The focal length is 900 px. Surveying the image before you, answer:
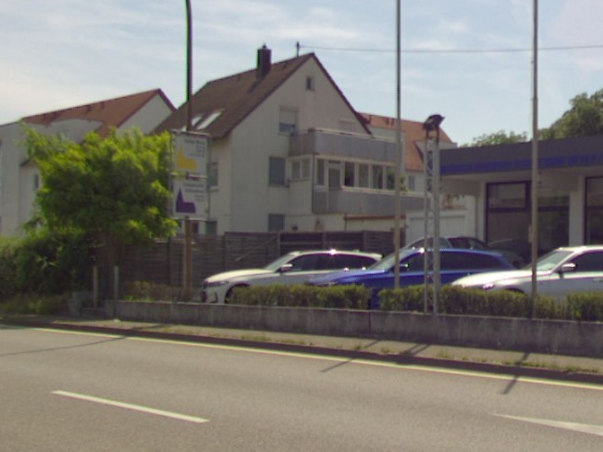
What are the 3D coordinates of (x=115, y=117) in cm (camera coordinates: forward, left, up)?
(6735, 1283, 748)

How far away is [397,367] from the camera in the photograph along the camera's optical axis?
11922mm

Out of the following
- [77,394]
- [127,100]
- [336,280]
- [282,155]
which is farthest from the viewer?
[127,100]

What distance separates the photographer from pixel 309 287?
60.1 ft

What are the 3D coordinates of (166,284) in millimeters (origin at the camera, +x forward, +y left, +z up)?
(24931, 3475, -1524)

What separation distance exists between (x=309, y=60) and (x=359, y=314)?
34091 millimetres

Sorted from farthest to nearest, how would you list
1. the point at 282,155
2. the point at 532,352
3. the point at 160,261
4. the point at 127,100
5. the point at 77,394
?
the point at 127,100 → the point at 282,155 → the point at 160,261 → the point at 532,352 → the point at 77,394

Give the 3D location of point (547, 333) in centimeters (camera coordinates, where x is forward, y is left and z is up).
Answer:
(1180, -334, -142)

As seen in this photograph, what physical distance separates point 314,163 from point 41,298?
22.0 meters

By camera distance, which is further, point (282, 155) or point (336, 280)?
point (282, 155)

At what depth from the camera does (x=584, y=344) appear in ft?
37.1

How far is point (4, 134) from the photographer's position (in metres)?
71.1

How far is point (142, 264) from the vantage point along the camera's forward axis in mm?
24478

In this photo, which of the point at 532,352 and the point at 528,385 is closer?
the point at 528,385

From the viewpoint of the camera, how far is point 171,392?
1052cm

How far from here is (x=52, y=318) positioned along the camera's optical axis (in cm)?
2305

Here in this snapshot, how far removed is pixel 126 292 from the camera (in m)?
21.5

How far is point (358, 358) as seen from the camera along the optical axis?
12.7 meters

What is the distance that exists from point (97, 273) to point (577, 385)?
624 inches

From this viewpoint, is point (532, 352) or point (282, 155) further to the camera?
point (282, 155)

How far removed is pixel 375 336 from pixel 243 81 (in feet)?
128

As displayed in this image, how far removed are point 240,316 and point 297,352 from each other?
12.5ft

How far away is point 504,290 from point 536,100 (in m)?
3.17
